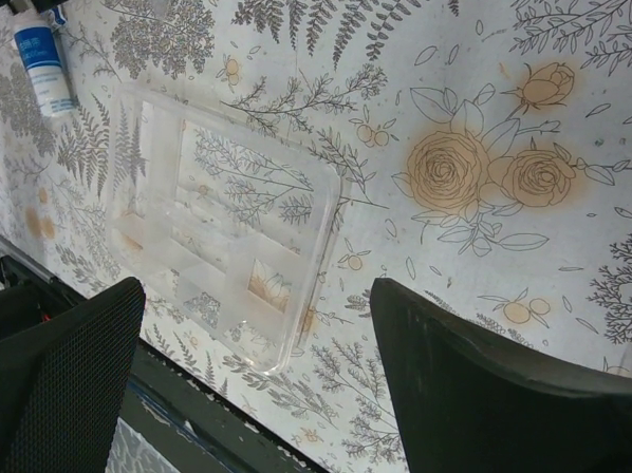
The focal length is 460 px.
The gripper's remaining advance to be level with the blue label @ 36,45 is 30.2 cm.
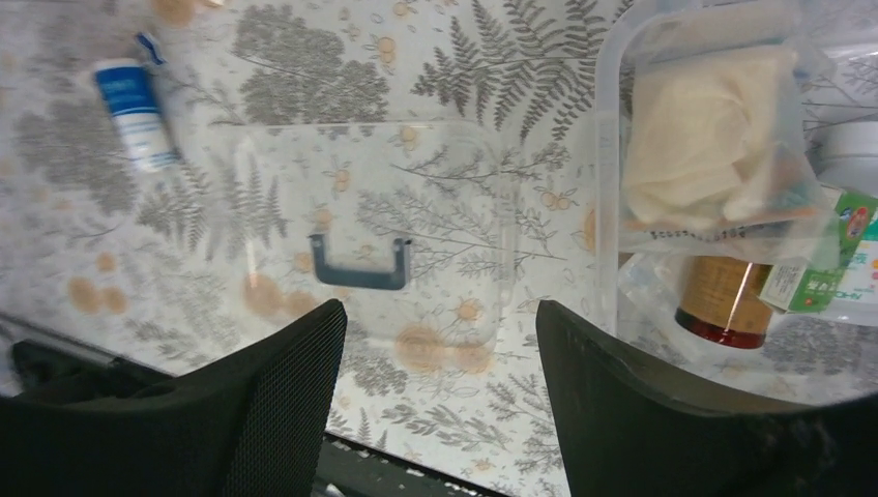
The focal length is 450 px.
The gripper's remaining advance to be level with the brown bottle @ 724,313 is 4.3 cm.
